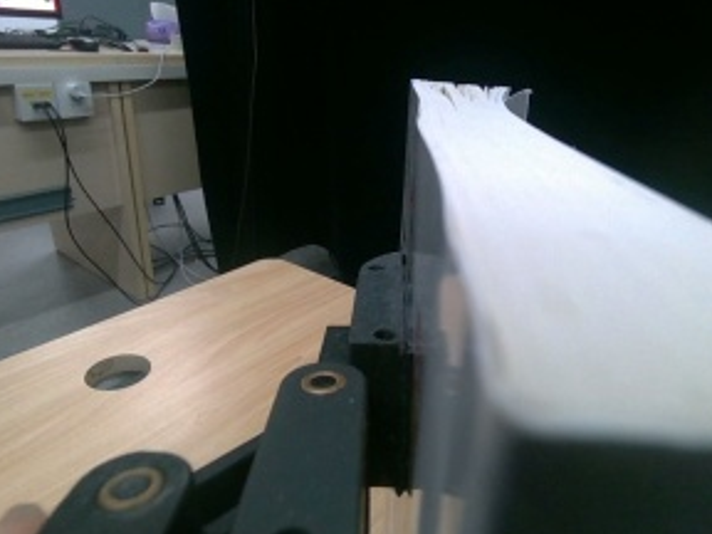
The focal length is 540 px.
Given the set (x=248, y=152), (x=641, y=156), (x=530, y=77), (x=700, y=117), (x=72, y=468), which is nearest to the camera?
(x=72, y=468)

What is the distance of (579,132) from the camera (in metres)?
1.022

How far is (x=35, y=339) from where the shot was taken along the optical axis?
1.552 m

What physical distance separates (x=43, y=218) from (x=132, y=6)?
161.90 inches

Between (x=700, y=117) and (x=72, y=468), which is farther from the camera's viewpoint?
(x=700, y=117)

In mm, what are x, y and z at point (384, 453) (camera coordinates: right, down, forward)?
(5, 33, 95)

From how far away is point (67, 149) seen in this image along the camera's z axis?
1.453 meters

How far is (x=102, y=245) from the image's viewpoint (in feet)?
5.563

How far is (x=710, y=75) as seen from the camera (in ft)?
2.757

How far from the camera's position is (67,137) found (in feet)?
4.746

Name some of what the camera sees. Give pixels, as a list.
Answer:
- book (614, 342)

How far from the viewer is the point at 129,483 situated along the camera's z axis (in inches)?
2.59

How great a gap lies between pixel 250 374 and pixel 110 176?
1.305 metres

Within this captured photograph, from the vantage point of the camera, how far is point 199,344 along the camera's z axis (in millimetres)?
500

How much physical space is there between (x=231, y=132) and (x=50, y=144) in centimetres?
44.6

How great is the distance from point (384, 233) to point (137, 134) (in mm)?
763

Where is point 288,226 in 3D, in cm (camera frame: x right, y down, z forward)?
(-20.6, -12.6, 168.6)

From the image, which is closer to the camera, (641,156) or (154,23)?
(641,156)
